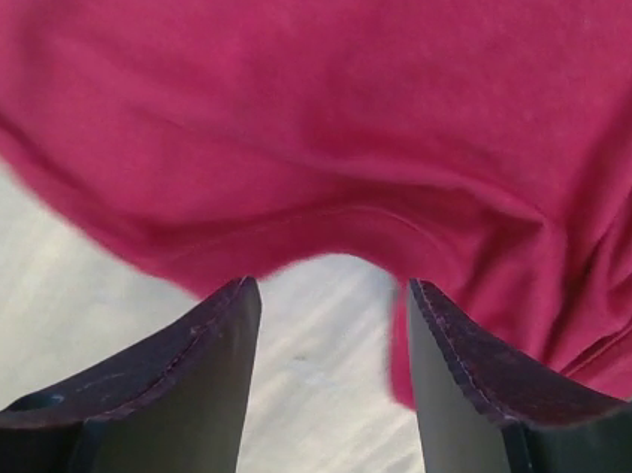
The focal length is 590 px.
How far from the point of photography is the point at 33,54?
0.193 m

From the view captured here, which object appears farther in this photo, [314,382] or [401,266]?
[314,382]

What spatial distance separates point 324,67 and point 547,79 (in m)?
0.071

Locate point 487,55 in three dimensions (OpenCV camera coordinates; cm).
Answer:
(5.4, -5.7, 17.9)

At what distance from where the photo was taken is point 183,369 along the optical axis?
91mm

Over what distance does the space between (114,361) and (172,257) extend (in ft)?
0.427

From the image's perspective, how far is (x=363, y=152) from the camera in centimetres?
19.9

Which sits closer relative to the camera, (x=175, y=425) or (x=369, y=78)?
(x=175, y=425)

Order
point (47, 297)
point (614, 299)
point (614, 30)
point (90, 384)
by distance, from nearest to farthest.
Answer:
point (90, 384) → point (614, 30) → point (614, 299) → point (47, 297)

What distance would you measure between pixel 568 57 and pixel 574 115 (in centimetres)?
2.0

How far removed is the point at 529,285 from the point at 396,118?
2.99 inches

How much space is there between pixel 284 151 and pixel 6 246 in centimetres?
11.7

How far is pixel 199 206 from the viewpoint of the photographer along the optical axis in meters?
0.216

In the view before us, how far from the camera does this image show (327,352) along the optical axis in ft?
0.798

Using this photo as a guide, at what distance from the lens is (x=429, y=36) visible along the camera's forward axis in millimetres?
178

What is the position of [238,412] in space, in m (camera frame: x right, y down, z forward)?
(-0.017, 0.040, 0.133)

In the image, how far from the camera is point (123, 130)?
0.204 meters

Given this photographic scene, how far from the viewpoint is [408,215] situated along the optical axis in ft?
0.683

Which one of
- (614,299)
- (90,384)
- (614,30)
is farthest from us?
(614,299)

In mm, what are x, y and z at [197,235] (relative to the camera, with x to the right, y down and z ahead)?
(-43, -1, 221)

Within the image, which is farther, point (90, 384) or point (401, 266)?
point (401, 266)

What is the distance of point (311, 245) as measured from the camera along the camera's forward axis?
0.702 ft
